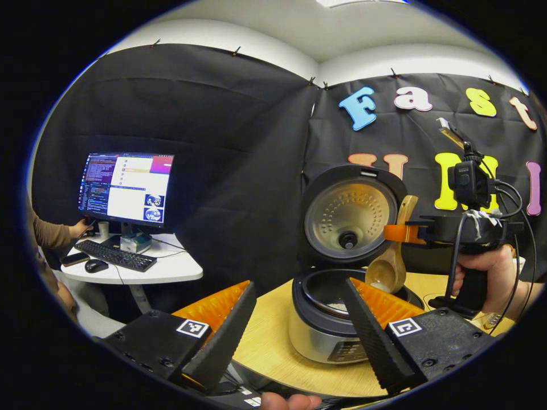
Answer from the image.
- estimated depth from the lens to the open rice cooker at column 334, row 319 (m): 0.182
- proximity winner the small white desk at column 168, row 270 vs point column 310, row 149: small white desk at column 168, row 270
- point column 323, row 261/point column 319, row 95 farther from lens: point column 319, row 95
